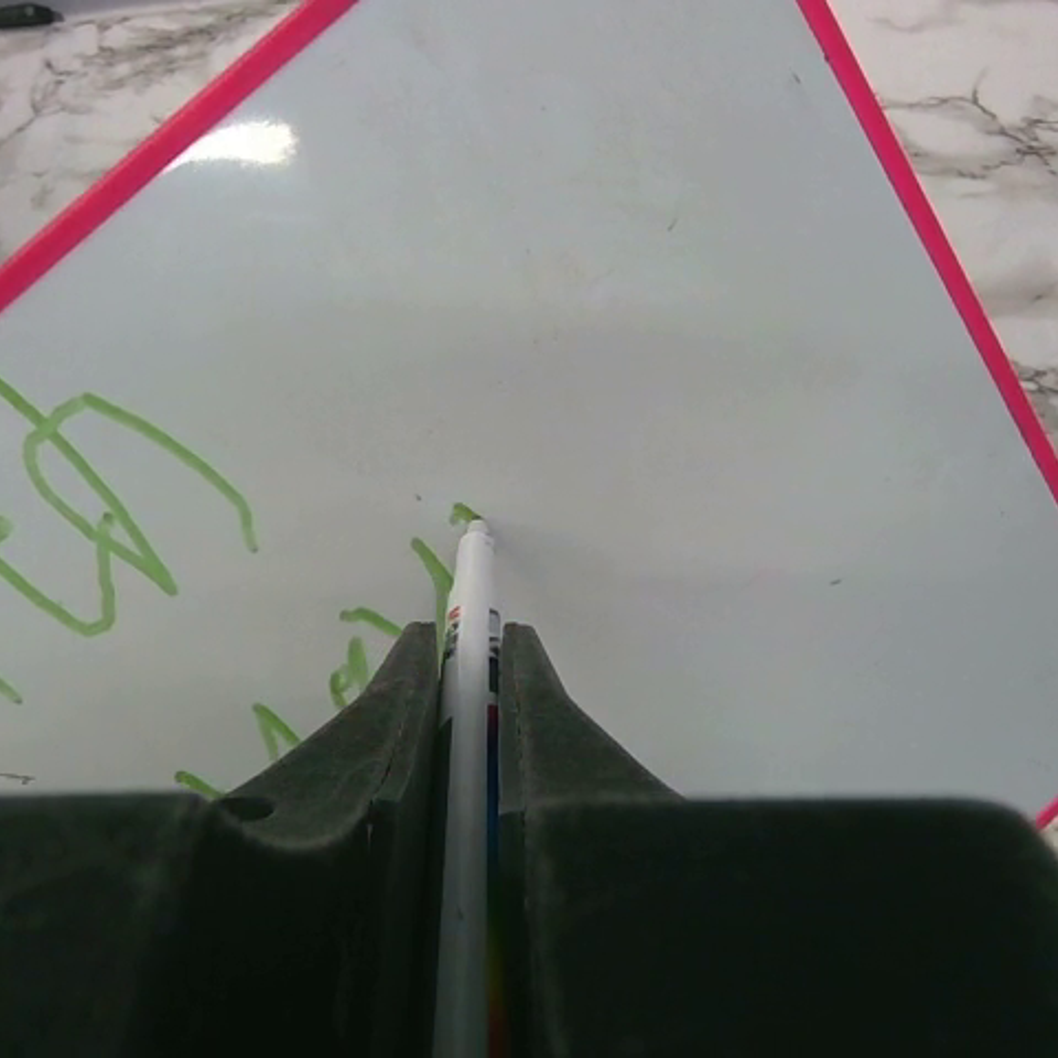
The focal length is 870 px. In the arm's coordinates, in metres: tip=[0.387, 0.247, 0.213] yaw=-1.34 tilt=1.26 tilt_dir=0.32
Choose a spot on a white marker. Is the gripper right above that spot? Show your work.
White marker: pixel (459, 1012)
Going straight down, the gripper lands at: (477, 648)
Offset right in the picture ≈ 0.015 m (measured in the arm's xy plane; from this camera angle, the point appears left of the landing spot)
Offset up in the picture ≈ -0.049 m
Picture right, in the arm's axes = (cos(yaw), sin(yaw)) = (cos(-1.34), sin(-1.34)) = (0.229, -0.973)
Picture up, in the arm's axes = (-sin(yaw), cos(yaw)) = (0.973, 0.229)
Move = offset right × picture right + offset up × picture up = 0.015 × (0.229, -0.973) + (-0.049) × (0.973, 0.229) = (-0.044, -0.026) m
Target = tip + move = (0.387, 0.247) + (-0.044, -0.026) = (0.343, 0.221) m
Distance to move = √((-0.044)² + (-0.026)²) = 0.051 m
Lined up (within 0.02 m)? 0.051 ≥ 0.02, so no
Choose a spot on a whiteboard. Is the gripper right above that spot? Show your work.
Whiteboard: pixel (591, 274)
Going straight down, the gripper lands at: (477, 648)
Offset right in the picture ≈ 0.023 m
Offset up in the picture ≈ 0.080 m
Picture right, in the arm's axes = (cos(yaw), sin(yaw)) = (cos(-1.34), sin(-1.34)) = (0.229, -0.973)
Picture up, in the arm's axes = (-sin(yaw), cos(yaw)) = (0.973, 0.229)
Move = offset right × picture right + offset up × picture up = 0.023 × (0.229, -0.973) + 0.080 × (0.973, 0.229) = (0.083, -0.004) m
Target = tip + move = (0.387, 0.247) + (0.083, -0.004) = (0.470, 0.243) m
Distance to move = √(0.083² + (-0.004)²) = 0.083 m
Lined up (within 0.02 m)? 0.083 ≥ 0.02, so no
